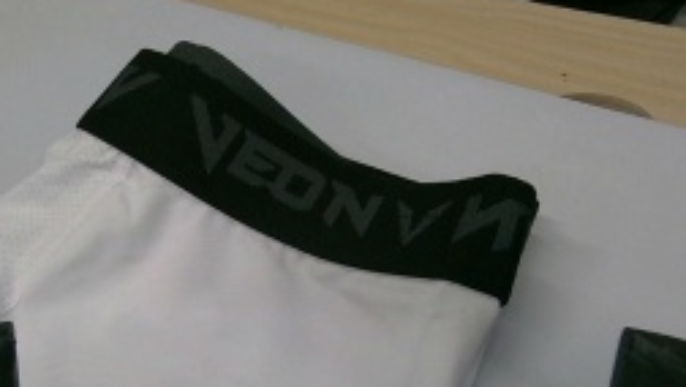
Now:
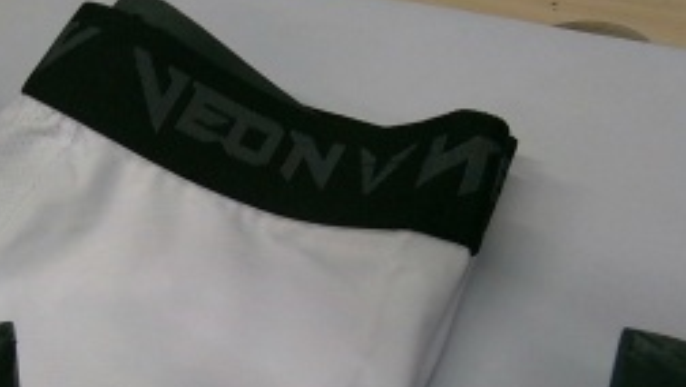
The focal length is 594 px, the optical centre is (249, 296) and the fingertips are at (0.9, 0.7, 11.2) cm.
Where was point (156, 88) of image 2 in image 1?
[210, 133]
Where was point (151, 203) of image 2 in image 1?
[200, 239]
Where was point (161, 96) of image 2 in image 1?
[214, 141]
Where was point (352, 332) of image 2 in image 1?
[388, 372]
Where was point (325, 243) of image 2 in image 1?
[365, 287]
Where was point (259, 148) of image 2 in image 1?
[304, 195]
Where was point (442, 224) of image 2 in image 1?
[476, 277]
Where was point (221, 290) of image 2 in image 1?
[263, 325]
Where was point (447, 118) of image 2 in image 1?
[481, 180]
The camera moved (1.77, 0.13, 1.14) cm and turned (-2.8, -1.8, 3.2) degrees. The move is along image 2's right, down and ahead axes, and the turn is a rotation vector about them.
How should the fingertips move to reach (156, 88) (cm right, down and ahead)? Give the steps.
In image 1: (210, 133)
Lens distortion: small
With the camera's turn undone = (210, 133) rotated by (2.8, 1.8, -3.2) degrees = (218, 104)
Disparity in x = 218 − 156 = 62 px
Pixels from centre = 218 − 249 = -31 px
Depth = (focal length × move right − pixels from centre × move ahead) / disparity = (594 × 1.77 − (-31) × 1.14) / 62 = (1051.38 − (-35.34)) / 62 = 1086.72 / 62 = 17.5 cm
Right of the camera = (x − centre x) × depth / focal length = (156 − 249) × 17.5 / 594 = -2.7 cm
Down from the camera = (y − centre y) × depth / focal length = (88 − 296) × 17.5 / 594 = -6.1 cm
From the fingertips = (right, down, depth) − fingertips = (-2.7, -6.1, 17.5) − (0.9, 0.7, 11.2) = (-3.6, -6.8, 6.3) cm
Between the fingers? no
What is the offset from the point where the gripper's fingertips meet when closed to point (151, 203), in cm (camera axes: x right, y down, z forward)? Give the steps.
In image 1: (200, 239)
Lens distortion: small
With the camera's turn undone = (200, 239) rotated by (2.8, 1.8, -3.2) degrees = (215, 212)
Disparity in x = 215 − 151 = 64 px
Pixels from centre = 215 − 249 = -34 px
Depth = (focal length × move right − pixels from centre × move ahead) / disparity = (594 × 1.77 − (-34) × 1.14) / 64 = (1051.38 − (-38.76)) / 64 = 1090.14 / 64 = 17.0 cm
Right of the camera = (x − centre x) × depth / focal length = (151 − 249) × 17.0 / 594 = -2.8 cm
Down from the camera = (y − centre y) × depth / focal length = (203 − 296) × 17.0 / 594 = -2.7 cm
From the fingertips = (right, down, depth) − fingertips = (-2.8, -2.7, 17.0) − (0.9, 0.7, 11.2) = (-3.7, -3.4, 5.8) cm
Between the fingers? no
